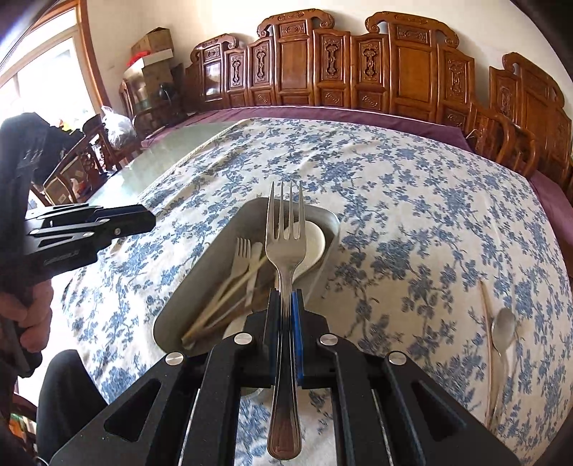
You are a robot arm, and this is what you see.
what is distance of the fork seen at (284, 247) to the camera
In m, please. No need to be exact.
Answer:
Roughly 0.14 m.
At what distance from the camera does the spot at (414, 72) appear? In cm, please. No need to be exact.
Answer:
Roughly 74 cm.
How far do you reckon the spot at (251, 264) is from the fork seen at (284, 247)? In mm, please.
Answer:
Roughly 126 mm.
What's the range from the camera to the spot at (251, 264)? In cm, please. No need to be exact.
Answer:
Roughly 26 cm.
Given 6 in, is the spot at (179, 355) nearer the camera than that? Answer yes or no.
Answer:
Yes.
